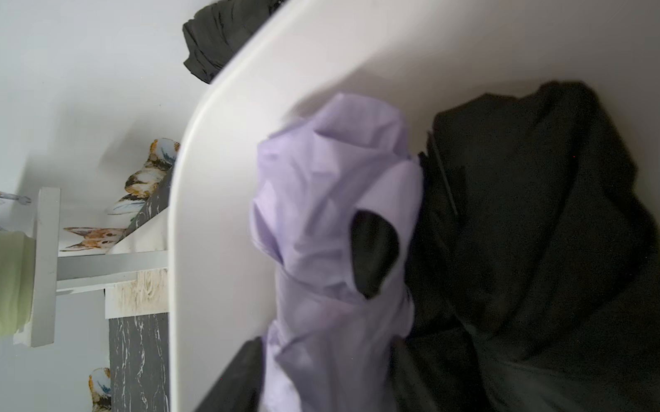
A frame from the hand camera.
Based on this photo, what's the distance between the storage box near 330,41 and point 551,411?
Options: 8.1 cm | 13.4 cm
13.4 cm
checking depth order, point 522,144 or point 13,45 nearer the camera?
Options: point 13,45 | point 522,144
point 522,144
Looking at this photo, what's the depth of the storage box near 330,41?
Options: 1.9 cm | 0.9 cm | 4.0 cm | 8.2 cm
8.2 cm
What is the depth value of point 439,174?
Options: 10.6 cm | 16.3 cm
10.6 cm
Is point 9,31 located more distant from the camera compared to point 551,411?
Options: Yes | No
Yes
camera to point 590,237 distance pls
Options: 15.1 cm | 52.9 cm | 8.1 cm | 28.2 cm
8.1 cm
Estimate the distance between the camera and point 593,158.
Options: 5.6 cm | 3.9 cm | 8.1 cm
8.1 cm
